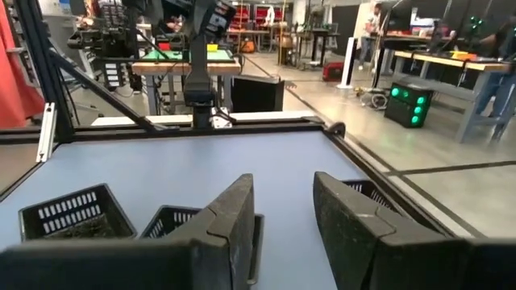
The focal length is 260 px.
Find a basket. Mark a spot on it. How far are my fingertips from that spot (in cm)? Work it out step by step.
Where the fingertips would meet: pixel (282, 188), depth ≈ 10.9 cm
Basket: pixel (81, 216), depth ≈ 41.9 cm
Forward = object depth − fingertip depth = 41.9 − 10.9 = 31.0 cm
Right of the fingertips ≈ -29.3 cm
Down from the fingertips ≈ 9.9 cm
Straight-line distance = √(forward² + right² + down²) = √(31.0² + (-29.3)² + 9.9²) = 43.8 cm
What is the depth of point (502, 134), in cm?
317.3
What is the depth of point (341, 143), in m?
0.714
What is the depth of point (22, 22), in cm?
56.3
